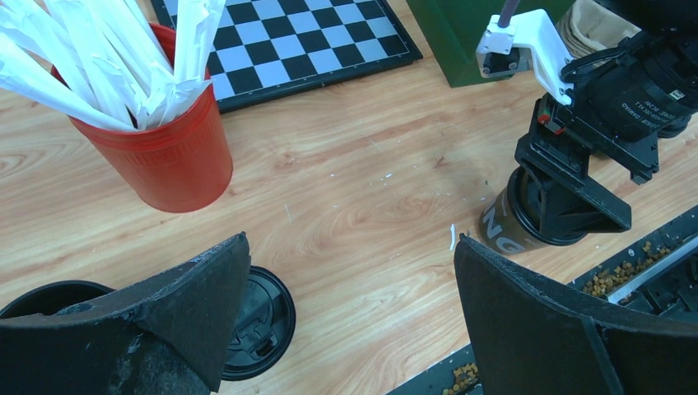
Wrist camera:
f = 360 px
Please tell me the depth of the point at (443,111) as seen from the camera.
~49.9 cm
Distance between the point at (276,181) and the point at (561,370) please
~36.9 cm
Judging from the image, how far is the point at (574,254) from the point at (443,111)?
~25.4 cm
